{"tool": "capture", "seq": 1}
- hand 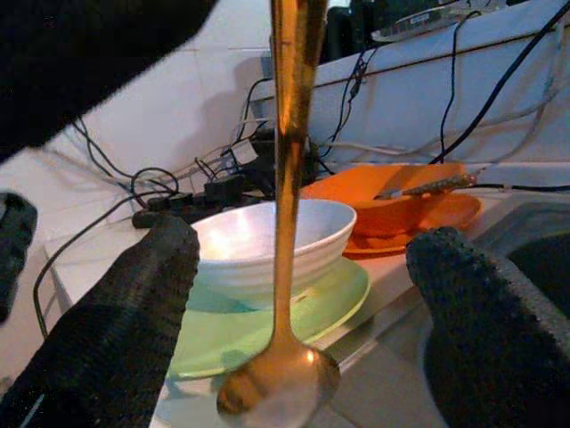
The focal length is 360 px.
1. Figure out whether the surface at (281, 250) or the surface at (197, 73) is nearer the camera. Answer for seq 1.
I'd say the surface at (281, 250).
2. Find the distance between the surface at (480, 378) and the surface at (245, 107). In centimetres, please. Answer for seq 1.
Roughly 85.6 cm.
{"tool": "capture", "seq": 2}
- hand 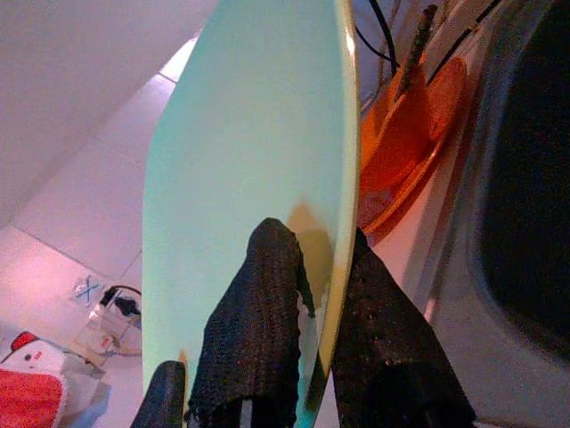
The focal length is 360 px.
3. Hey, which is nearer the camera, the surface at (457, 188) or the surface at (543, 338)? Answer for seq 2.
The surface at (543, 338).
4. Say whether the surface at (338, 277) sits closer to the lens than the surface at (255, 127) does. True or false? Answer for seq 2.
true
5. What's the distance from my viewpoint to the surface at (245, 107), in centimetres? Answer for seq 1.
It's roughly 86.7 cm from the lens.
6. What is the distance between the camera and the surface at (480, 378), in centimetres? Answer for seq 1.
Somewhere near 7.0 cm.
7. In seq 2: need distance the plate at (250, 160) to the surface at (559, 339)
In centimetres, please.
Looks like 13.8 cm.
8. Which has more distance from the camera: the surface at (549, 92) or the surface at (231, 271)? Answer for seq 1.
That would be the surface at (549, 92).
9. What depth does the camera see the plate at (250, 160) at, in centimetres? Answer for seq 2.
Roughly 14.6 cm.
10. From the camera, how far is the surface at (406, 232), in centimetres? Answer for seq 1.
Around 39.3 cm.
